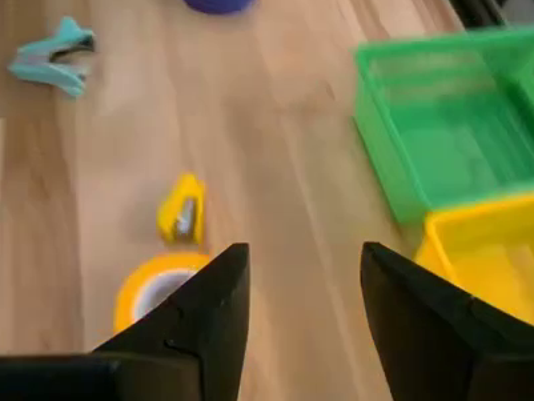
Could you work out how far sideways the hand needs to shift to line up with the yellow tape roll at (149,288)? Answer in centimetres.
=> 7.1 cm left
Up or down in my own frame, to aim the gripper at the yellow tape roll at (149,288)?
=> down
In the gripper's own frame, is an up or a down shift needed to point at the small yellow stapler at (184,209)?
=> down
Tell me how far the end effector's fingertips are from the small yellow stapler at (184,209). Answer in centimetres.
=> ~14.9 cm
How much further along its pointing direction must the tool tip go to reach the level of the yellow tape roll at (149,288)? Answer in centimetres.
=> ~8.7 cm
